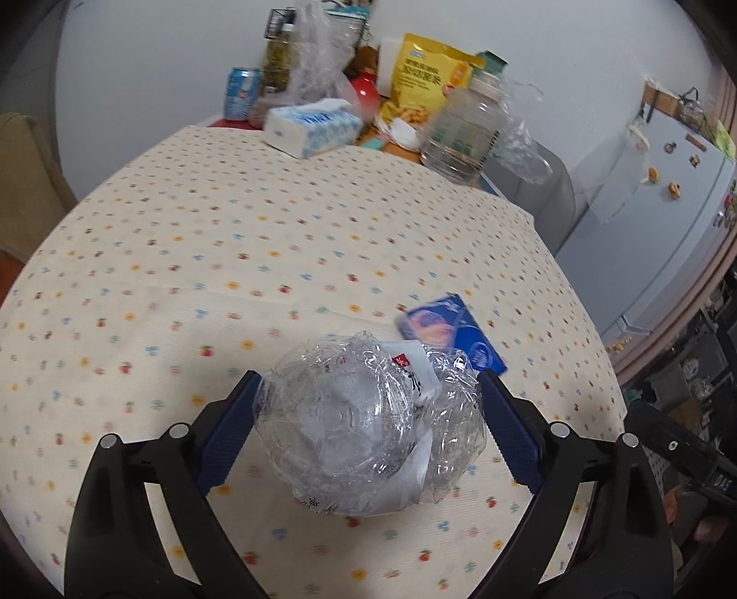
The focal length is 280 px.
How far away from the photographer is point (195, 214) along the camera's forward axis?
224 millimetres

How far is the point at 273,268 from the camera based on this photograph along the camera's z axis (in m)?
0.209

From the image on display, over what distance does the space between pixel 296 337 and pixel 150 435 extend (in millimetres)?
110

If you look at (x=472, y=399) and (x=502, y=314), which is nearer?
(x=472, y=399)

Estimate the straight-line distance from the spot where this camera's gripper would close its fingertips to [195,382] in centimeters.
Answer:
9.9

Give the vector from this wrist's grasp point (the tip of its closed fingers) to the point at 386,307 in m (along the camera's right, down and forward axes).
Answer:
(0.014, -0.026, 0.086)

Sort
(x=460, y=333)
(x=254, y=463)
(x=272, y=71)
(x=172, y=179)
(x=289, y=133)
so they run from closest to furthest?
(x=254, y=463) < (x=460, y=333) < (x=172, y=179) < (x=289, y=133) < (x=272, y=71)

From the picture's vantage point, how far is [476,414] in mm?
105

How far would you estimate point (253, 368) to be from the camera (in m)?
0.152

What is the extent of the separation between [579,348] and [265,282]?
1.125ft

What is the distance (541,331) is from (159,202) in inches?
16.69

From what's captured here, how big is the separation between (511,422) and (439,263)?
21.5 cm

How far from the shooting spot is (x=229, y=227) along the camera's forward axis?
226 millimetres

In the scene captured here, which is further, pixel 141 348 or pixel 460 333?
pixel 460 333

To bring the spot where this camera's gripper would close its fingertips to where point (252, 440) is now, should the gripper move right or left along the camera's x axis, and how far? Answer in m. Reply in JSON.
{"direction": "left", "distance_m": 0.060}

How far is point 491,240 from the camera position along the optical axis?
1.192 feet

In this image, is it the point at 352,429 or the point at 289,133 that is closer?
the point at 352,429

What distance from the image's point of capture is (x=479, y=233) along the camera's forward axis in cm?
36.5

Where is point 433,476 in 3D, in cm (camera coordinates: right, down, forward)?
(2.5, 6.9, 9.0)

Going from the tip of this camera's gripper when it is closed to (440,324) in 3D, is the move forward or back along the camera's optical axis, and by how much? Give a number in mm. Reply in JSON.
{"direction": "forward", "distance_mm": 62}

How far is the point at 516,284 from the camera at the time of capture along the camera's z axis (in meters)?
0.305

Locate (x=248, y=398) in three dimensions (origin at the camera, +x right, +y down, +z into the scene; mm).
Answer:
(-45, 39, 95)

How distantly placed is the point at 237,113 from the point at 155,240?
384 millimetres

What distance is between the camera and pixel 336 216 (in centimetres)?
28.3

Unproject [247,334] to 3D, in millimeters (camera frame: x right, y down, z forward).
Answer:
(-76, 24, 165)

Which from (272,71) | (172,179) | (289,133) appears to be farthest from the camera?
(272,71)

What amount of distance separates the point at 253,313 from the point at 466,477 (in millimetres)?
173
